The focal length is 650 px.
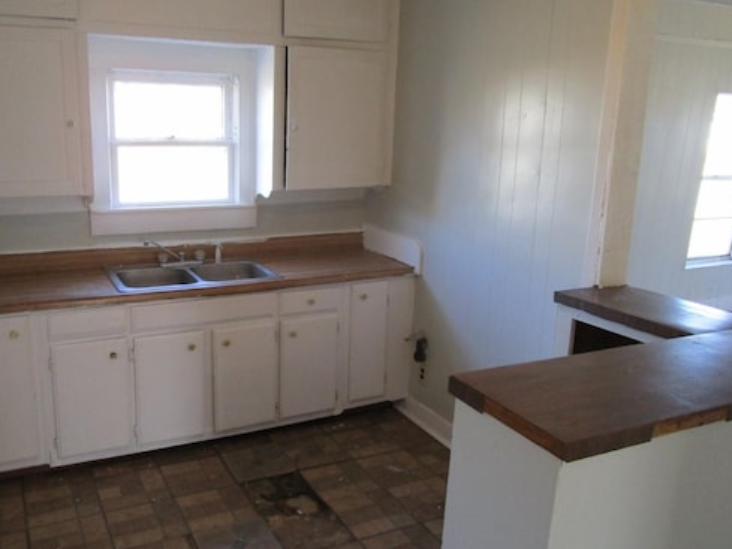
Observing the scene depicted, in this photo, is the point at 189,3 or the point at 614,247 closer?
the point at 614,247

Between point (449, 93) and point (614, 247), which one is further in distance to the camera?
point (449, 93)

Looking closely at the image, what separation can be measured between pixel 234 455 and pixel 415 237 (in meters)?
1.46

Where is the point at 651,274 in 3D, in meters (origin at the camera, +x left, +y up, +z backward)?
(-1.96, 0.00, -4.64)

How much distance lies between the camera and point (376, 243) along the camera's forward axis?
3.85 m

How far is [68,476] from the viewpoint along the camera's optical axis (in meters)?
2.90

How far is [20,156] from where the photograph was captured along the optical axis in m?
2.76

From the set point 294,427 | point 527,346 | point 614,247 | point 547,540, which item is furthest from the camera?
point 294,427

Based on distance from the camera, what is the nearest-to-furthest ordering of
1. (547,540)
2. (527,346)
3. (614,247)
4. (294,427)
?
(547,540) → (614,247) → (527,346) → (294,427)

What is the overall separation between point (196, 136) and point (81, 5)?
35.3 inches

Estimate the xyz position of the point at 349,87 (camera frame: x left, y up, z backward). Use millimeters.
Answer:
(89, 995, -3447)

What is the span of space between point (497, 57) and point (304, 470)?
81.1 inches

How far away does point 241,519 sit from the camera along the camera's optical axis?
267 centimetres

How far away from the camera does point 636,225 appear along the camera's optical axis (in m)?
4.47

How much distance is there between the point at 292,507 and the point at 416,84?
2.16m

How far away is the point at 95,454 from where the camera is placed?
2.93m

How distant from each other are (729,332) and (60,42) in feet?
8.95

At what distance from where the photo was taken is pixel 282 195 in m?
3.69

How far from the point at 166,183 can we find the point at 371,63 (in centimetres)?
127

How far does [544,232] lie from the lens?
8.89 ft

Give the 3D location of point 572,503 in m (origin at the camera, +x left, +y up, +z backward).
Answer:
(-0.33, -0.37, -1.08)

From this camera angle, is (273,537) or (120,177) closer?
(273,537)

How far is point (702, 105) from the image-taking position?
14.8 feet
